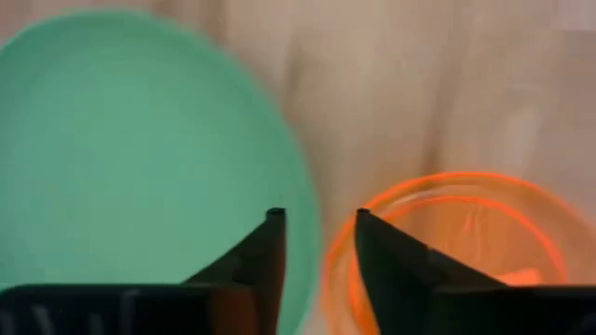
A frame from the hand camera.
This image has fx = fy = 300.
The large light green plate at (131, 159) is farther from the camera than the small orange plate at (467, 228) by 34mm.
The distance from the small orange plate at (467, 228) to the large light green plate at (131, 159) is 223mm.
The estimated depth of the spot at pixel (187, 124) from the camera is 196mm.
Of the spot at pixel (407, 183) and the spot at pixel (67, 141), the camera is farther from the spot at pixel (67, 141).
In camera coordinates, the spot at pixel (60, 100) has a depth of 203mm.
